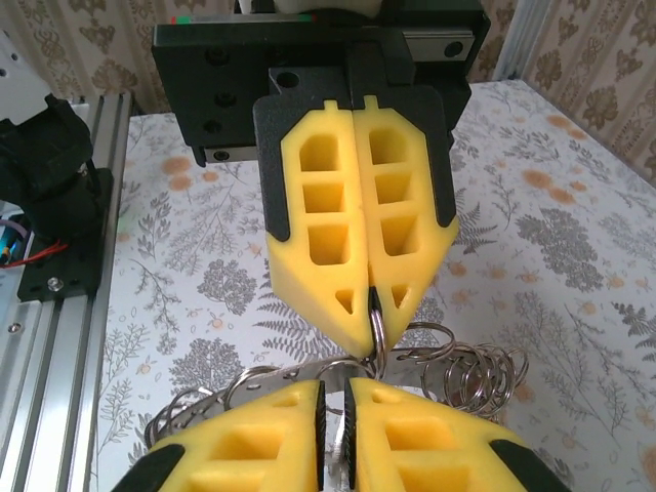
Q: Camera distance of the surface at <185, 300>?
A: ~397 mm.
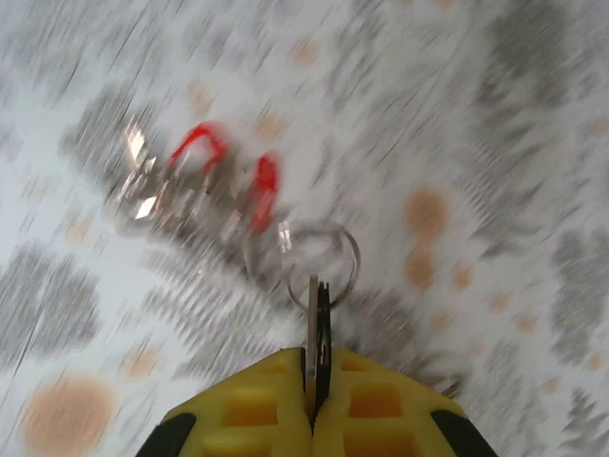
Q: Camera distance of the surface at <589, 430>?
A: ~328 mm.
